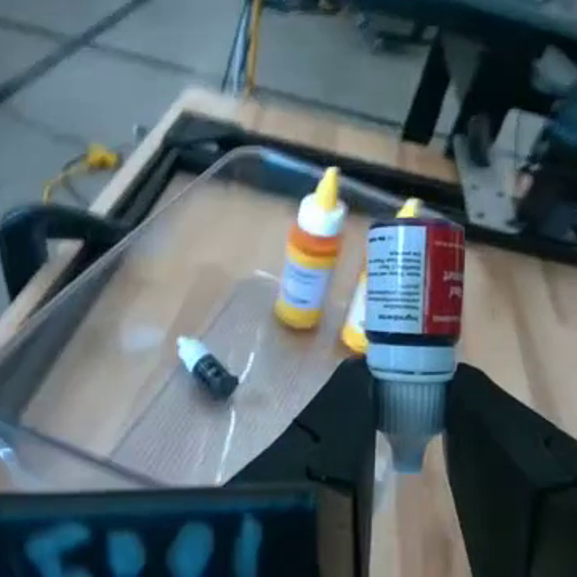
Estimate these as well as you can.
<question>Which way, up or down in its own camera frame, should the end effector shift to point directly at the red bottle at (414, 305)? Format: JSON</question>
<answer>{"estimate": "up"}</answer>
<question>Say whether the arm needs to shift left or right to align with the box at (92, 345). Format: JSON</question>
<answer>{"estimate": "left"}</answer>
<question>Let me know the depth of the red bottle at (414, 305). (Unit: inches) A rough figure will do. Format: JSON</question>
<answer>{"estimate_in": 4}</answer>
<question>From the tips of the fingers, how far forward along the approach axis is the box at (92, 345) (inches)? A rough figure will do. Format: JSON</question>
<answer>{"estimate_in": 7}</answer>
